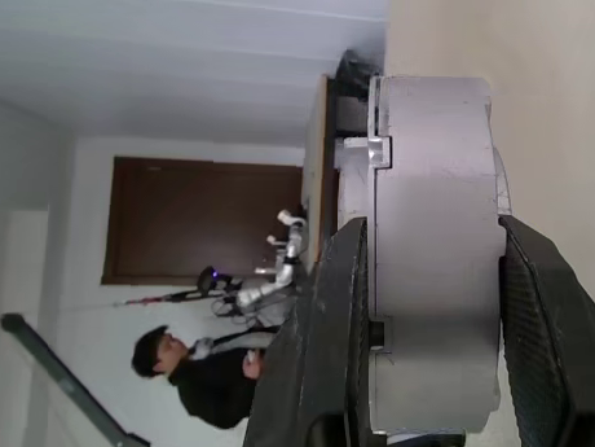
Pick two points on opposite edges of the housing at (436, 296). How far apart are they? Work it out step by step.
True size ~ 6.9 cm
Endpoints: (436, 78), (436, 429)
Size in pixels = 429 - 78 = 351 px
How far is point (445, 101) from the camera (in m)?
0.10
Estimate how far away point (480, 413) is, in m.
0.10
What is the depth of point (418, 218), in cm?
9.1
